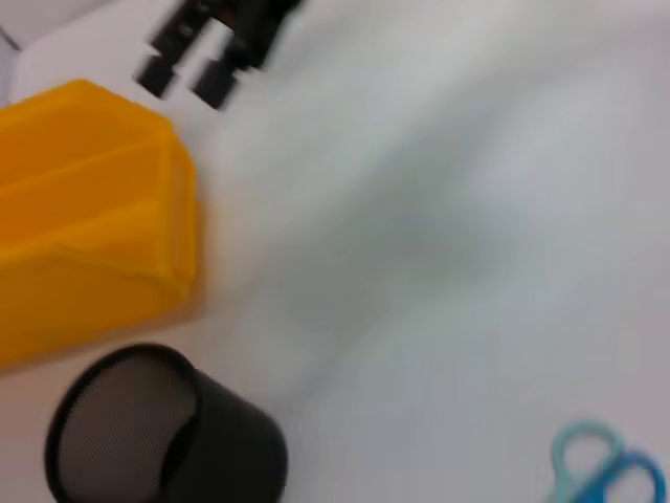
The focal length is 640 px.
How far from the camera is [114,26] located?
75.3 cm

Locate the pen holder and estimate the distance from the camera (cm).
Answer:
[158, 441], 36.7 cm

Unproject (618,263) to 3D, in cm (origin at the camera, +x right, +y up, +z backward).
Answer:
(17.8, -0.6, -39.5)

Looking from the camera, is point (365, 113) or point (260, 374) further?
point (365, 113)

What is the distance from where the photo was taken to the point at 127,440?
35.4cm

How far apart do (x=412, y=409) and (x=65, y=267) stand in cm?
22.8

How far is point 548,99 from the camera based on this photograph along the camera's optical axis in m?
0.494

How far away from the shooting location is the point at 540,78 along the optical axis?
20.08 inches

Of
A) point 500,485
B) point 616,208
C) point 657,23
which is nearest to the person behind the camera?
point 500,485

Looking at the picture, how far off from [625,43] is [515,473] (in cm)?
35.3

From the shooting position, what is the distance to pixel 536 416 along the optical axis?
14.00 inches

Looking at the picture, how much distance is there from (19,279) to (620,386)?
358 mm

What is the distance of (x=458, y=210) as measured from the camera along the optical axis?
17.95 inches

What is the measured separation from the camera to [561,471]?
1.101 feet

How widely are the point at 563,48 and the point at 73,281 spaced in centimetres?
41.4

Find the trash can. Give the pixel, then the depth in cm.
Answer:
(95, 210), 53.3 cm

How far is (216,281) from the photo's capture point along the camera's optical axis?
1.581 feet

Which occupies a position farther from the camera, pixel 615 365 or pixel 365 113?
pixel 365 113

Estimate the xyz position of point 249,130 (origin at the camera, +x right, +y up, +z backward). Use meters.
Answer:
(-0.071, 0.112, -0.575)
